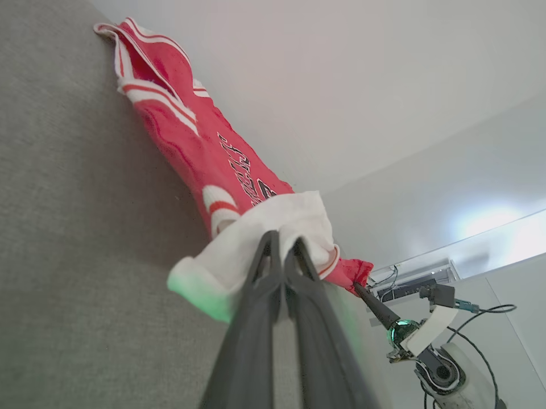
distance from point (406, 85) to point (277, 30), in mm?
approx 291 millimetres
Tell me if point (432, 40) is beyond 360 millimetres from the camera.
Yep.
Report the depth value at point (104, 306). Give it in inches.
Approximately 5.8 inches.
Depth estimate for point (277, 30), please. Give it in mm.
About 452 millimetres.
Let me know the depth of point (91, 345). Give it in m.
0.136 metres from the camera.
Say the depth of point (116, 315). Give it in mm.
Roughly 150 millimetres from the viewpoint.
